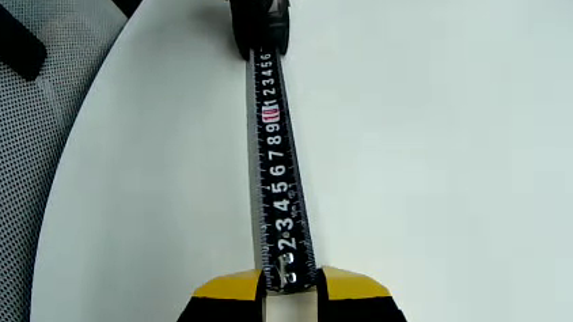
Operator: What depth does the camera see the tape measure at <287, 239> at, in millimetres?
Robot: 126 mm from the camera.
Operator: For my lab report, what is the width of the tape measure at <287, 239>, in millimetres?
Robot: Best guess: 22 mm.
